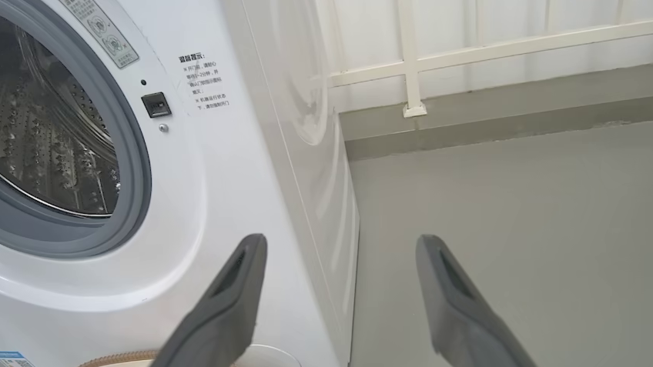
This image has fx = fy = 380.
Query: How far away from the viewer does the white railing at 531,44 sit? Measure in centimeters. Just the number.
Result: 117.9
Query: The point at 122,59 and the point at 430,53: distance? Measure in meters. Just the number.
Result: 1.103
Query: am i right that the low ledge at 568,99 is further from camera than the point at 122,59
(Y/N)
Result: Y
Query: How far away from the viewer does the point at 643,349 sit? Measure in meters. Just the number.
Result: 0.533
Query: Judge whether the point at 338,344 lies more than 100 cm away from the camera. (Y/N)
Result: N
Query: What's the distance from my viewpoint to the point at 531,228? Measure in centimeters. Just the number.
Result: 81.5
